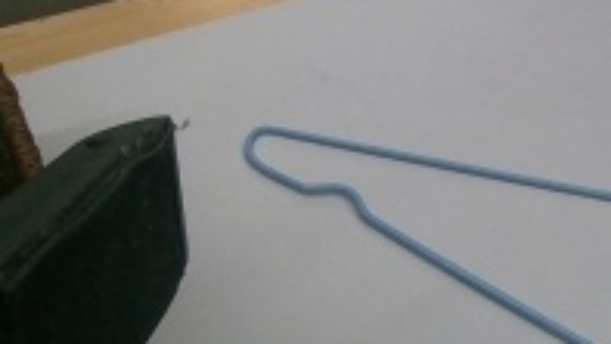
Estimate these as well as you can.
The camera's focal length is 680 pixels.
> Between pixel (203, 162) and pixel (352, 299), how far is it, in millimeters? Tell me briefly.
The real-world distance between pixel (352, 299) and pixel (203, 162) is approximately 118 mm.
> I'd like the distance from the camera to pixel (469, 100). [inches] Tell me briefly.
Along the camera's viewing axis, pixel (469, 100) is 15.9 in out.
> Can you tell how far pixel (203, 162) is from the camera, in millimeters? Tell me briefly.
Relative to the camera, pixel (203, 162) sits at a depth of 372 mm.
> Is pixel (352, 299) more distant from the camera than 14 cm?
Yep.
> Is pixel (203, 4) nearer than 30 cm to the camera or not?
Nope.
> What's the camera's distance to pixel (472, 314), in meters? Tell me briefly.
In this image, the depth of pixel (472, 314) is roughly 0.296 m.
